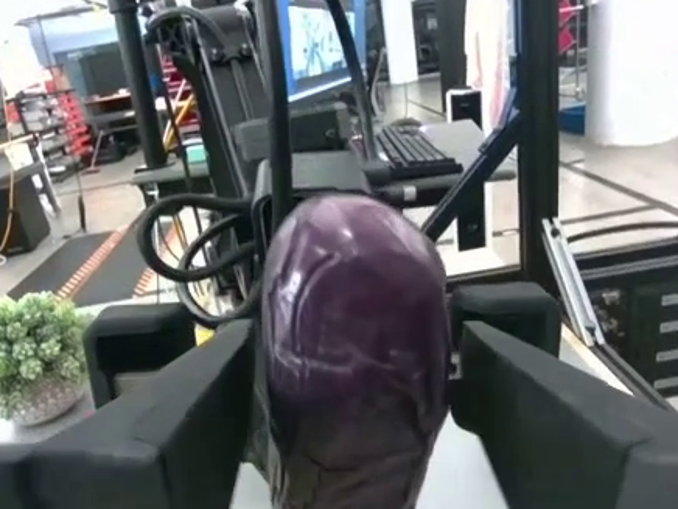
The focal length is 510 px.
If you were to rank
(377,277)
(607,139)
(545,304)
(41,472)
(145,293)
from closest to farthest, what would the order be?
1. (41,472)
2. (377,277)
3. (545,304)
4. (145,293)
5. (607,139)

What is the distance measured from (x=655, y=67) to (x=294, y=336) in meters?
4.341

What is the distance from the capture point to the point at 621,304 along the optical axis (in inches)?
25.18

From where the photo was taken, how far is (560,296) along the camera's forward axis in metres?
0.601

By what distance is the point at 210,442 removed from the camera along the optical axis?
74 mm

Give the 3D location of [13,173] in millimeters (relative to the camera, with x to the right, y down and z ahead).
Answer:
(-2513, -624, 3734)

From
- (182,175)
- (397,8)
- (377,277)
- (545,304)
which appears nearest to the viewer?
(377,277)

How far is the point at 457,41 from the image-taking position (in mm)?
4865

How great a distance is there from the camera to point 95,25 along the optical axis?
4.613m

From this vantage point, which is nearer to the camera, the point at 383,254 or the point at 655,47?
the point at 383,254

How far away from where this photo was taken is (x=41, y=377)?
49.4 centimetres

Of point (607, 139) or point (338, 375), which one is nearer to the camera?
point (338, 375)

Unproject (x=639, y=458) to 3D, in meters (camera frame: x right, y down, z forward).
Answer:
(0.034, 0.023, 0.058)

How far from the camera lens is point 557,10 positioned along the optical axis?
1.700 feet

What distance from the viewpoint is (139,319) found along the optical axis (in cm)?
19.6

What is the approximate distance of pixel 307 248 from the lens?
86mm

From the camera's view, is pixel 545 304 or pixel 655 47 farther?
pixel 655 47

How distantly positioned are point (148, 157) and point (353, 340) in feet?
3.593

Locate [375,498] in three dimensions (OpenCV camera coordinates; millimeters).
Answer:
(7, 47, 97)

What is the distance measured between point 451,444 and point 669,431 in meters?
0.400

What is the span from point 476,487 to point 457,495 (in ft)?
0.053

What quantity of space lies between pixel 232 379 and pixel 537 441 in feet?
0.161

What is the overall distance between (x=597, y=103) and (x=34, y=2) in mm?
4806
